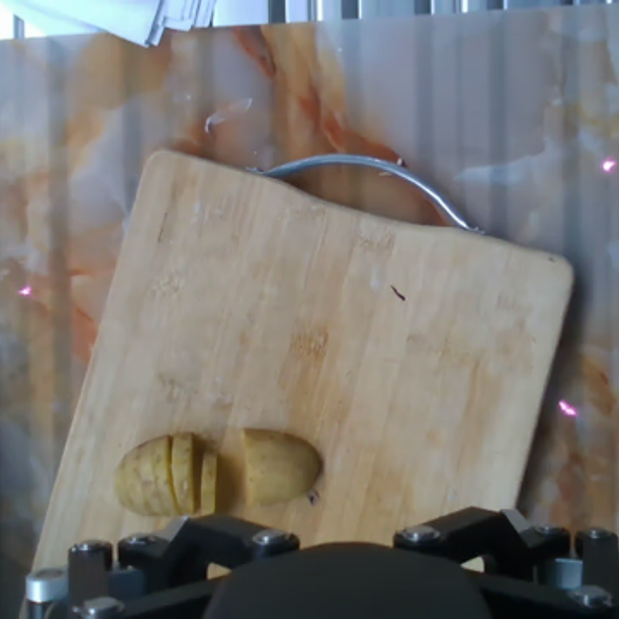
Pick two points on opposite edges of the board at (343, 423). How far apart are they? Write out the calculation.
Real size: about 23.1 cm
Opposite edges: (92, 356), (521, 471)
Apparent size = sqrt((521 - 92)^2 + (471 - 356)^2) = 444 px
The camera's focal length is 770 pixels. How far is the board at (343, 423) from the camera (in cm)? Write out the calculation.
Distance = focal length * real size / apparent size = 770 * 23.1 / 444 = 40.1 cm
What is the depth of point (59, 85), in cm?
42.0
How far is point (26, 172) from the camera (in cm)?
42.0
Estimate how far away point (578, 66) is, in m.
0.425
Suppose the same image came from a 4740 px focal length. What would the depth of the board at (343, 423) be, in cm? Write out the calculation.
Distance = focal length * real size / apparent size = 4740 * 23.1 / 444 = 246.6 cm
